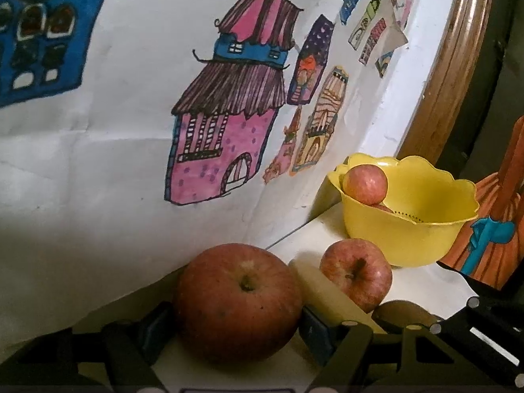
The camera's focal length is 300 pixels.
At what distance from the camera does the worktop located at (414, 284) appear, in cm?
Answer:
Close to 34.7 cm.
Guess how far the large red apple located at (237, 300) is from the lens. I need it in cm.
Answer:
Somewhere near 12.4 cm.
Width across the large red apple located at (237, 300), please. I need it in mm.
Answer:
It's about 59 mm across.
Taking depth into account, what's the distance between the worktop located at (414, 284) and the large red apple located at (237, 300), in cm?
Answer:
About 33.1 cm apart.
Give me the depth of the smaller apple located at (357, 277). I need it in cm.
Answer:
Depth: 21.5 cm.
